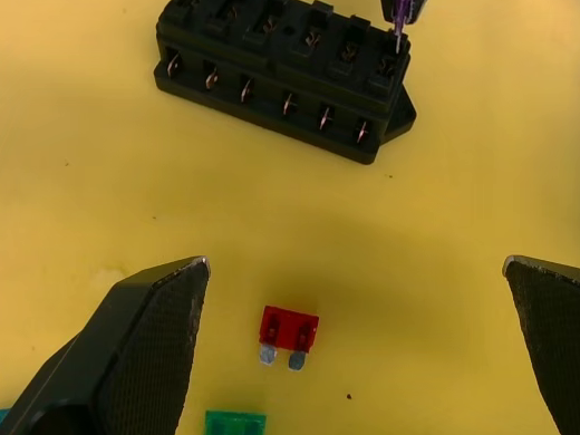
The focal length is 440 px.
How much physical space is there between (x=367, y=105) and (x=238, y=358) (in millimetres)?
97

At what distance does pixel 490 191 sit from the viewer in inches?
6.68

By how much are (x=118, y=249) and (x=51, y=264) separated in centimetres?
2.1

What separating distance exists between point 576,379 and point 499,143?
12.9 centimetres

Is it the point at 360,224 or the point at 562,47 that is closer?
the point at 360,224

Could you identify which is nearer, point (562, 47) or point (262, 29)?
point (262, 29)

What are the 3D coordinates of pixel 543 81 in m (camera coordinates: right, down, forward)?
(0.118, -0.063, 0.197)

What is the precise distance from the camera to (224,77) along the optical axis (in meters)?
0.168

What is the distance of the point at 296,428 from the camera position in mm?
130

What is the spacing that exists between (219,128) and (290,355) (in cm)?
9.2

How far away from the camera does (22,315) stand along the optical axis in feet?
0.461

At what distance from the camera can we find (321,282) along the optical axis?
0.493ft

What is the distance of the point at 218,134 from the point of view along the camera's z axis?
6.91 inches

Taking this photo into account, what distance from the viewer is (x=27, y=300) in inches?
5.61

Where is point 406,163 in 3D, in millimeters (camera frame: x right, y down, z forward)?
(47, -22, 174)

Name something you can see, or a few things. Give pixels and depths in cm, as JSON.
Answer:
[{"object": "fuse box", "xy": [284, 64], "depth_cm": 15.7}, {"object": "red fuse", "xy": [289, 329], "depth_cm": 13.8}, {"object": "green fuse", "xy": [235, 434], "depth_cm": 12.5}]

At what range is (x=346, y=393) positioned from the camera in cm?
13.5
